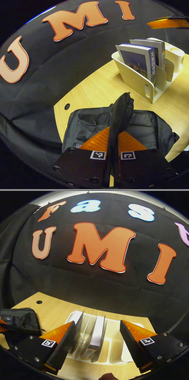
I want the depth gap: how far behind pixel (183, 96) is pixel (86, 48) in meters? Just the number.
0.264
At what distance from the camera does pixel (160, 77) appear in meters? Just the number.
0.259
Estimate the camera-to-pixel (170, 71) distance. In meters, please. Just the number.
0.260
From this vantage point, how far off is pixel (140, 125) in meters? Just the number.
0.255
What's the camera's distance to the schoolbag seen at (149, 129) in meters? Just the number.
0.230
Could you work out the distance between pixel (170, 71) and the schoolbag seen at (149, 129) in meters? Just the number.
0.312
